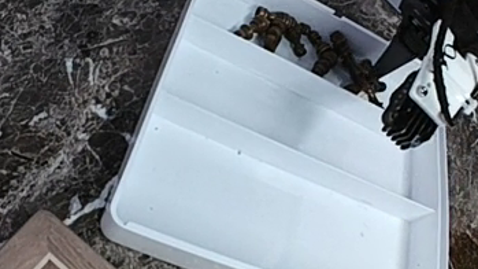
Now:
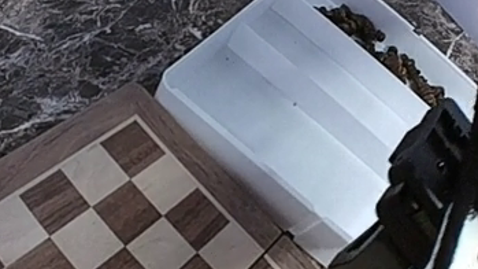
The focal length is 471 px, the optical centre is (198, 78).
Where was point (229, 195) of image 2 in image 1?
out of view
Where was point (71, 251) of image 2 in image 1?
out of view
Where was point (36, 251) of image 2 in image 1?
out of view
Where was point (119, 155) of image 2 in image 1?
out of view
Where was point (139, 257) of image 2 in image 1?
out of view
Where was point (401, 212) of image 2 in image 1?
moved
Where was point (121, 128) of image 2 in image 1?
out of view
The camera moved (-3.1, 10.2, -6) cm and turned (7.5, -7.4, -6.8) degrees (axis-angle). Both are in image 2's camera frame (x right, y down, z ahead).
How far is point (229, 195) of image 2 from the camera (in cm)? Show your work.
Same point in image 1: out of view, so can't triangulate
Depth ≈ 29.4 cm
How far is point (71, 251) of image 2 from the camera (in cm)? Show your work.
Same point in image 1: out of view, so can't triangulate
Depth ≈ 24.1 cm
